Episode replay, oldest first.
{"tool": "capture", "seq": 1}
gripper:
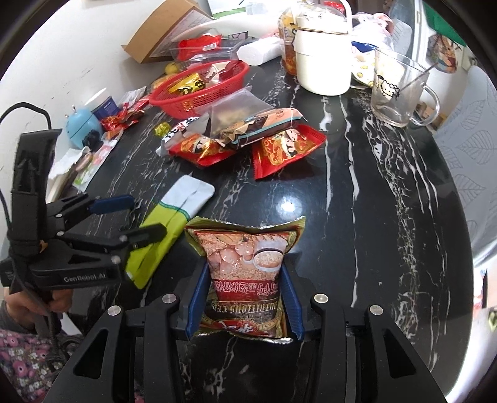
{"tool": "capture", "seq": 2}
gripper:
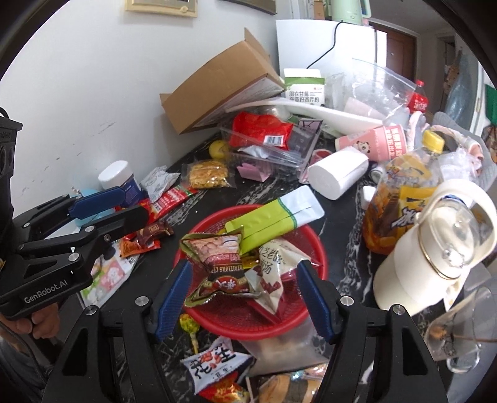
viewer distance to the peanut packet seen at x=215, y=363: 6in
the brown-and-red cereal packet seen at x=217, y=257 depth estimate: 8in
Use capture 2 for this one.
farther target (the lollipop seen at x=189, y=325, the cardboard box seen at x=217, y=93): the cardboard box
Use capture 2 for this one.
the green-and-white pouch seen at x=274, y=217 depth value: 10in
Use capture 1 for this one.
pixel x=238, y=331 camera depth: 4in
